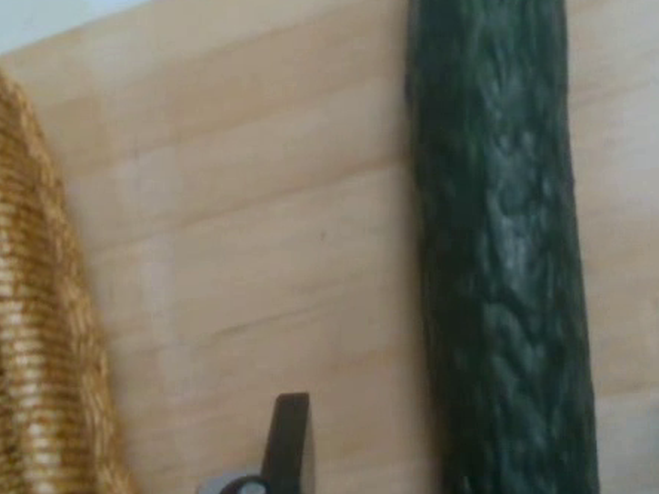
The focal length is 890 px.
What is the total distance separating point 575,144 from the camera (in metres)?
0.23

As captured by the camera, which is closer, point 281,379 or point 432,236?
point 432,236

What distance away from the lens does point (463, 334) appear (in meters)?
0.20

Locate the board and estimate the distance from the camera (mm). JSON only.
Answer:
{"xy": [253, 278], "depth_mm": 246}

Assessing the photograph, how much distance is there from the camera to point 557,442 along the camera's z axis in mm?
192

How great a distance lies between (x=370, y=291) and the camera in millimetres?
237

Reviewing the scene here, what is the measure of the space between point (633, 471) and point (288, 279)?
9.9cm

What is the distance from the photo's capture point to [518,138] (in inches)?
7.96

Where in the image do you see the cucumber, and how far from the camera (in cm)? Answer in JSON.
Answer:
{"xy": [505, 203], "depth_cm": 20.0}

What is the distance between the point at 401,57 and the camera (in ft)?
0.81

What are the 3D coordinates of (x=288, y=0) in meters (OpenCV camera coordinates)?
(-0.012, -0.070, 0.258)

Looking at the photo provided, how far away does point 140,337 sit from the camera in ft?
0.82

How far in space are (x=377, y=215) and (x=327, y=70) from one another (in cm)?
4.5

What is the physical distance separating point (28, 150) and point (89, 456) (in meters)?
0.07

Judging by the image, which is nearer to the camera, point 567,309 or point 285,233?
point 567,309

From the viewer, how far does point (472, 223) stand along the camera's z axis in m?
0.20

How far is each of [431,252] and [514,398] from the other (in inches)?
1.54

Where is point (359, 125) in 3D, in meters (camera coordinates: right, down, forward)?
(0.008, -0.033, 0.246)

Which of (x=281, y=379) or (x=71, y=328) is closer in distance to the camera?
(x=71, y=328)
